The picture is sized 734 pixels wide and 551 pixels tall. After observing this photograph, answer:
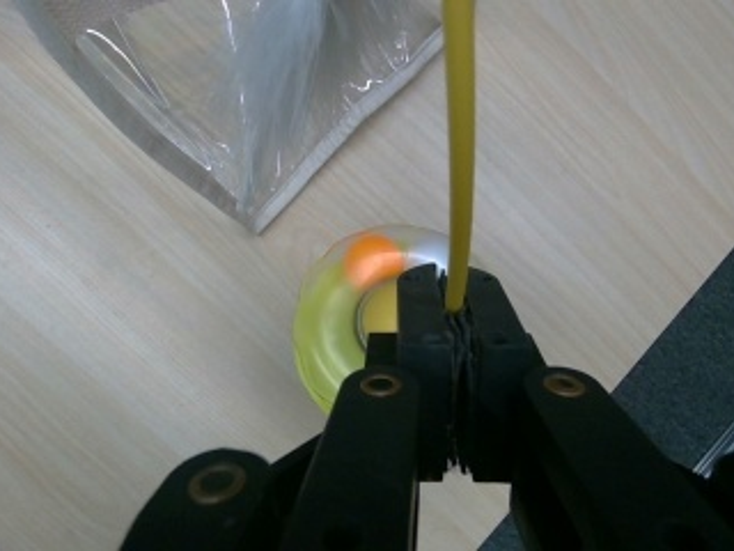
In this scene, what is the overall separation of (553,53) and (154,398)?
1.121 feet

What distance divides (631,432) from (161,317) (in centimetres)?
29.8

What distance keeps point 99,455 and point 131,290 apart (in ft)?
0.331

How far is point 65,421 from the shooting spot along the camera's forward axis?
1.013 ft

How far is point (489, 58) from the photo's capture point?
12.90 inches

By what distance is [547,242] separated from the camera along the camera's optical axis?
1.072 feet

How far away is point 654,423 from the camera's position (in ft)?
3.171

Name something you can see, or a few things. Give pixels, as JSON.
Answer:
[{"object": "yellow wire", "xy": [457, 138]}]

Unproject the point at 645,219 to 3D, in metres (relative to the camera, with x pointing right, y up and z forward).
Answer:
(0.193, 0.039, 0.331)

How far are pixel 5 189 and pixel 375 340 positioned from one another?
1.010ft

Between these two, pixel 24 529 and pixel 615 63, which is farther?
pixel 615 63

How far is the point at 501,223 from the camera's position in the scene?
12.81 inches

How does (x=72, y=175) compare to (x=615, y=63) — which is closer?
(x=72, y=175)

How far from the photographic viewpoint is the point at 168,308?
12.32 inches

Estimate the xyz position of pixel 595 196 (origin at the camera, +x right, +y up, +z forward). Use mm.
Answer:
(156, 54, 329)

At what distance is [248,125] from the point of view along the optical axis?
315 mm

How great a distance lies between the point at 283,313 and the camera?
31.6cm
